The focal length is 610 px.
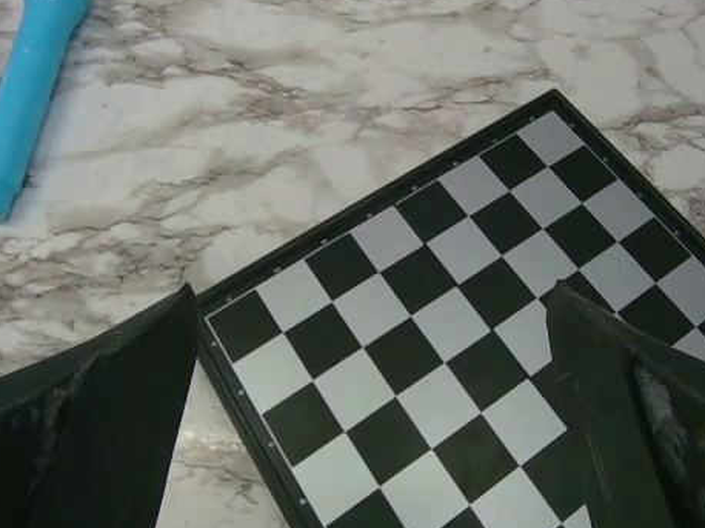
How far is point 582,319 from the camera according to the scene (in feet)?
0.404

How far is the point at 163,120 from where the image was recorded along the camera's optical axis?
47.6cm

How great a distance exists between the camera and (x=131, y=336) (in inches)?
4.50

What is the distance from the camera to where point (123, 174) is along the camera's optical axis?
0.457 m

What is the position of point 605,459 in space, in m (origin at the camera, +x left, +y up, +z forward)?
(-0.046, -0.036, 0.109)

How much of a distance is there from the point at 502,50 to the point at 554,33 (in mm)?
51

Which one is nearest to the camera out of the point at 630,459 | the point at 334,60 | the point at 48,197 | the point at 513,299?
the point at 630,459

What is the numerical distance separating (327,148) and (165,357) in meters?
0.346

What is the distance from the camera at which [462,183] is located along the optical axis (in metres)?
0.414

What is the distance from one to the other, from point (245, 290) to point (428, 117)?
0.196 meters

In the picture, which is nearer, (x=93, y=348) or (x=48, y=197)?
(x=93, y=348)

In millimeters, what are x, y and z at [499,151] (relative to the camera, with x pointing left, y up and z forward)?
(-105, 81, 423)

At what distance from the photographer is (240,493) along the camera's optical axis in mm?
364

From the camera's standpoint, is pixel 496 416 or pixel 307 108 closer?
pixel 496 416

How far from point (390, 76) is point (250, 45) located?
4.80 inches

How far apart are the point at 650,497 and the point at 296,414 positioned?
0.936ft

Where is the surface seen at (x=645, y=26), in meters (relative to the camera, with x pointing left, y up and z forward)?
(-0.253, 0.205, 0.491)

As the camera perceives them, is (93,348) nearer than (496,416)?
Yes

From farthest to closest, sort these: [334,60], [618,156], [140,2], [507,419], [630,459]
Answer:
[140,2] > [334,60] > [618,156] > [507,419] > [630,459]

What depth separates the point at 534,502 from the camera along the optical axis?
0.332 m

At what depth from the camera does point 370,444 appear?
1.147ft

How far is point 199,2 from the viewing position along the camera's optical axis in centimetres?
52.6

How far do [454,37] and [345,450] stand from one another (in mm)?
343
